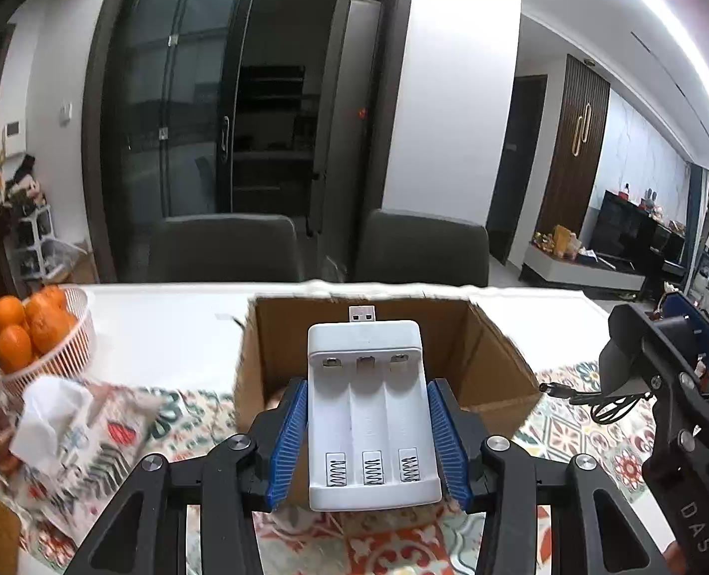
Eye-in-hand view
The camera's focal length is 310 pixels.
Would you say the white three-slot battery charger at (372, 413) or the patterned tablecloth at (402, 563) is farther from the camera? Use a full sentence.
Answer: Seen from the camera, of the white three-slot battery charger at (372, 413) and the patterned tablecloth at (402, 563) the further one is the patterned tablecloth.
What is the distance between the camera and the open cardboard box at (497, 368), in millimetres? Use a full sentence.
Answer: The open cardboard box at (497, 368) lies at roughly 265 millimetres from the camera.
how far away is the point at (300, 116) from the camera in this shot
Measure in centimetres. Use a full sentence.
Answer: The point at (300, 116) lies at roughly 282.7 centimetres from the camera.
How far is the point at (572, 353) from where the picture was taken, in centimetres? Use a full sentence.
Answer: Seen from the camera, the point at (572, 353) lies at a depth of 49.0 centimetres.
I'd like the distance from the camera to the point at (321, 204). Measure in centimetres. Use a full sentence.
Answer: Seen from the camera, the point at (321, 204) lies at a depth of 160.9 centimetres.
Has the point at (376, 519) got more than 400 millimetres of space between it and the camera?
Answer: No
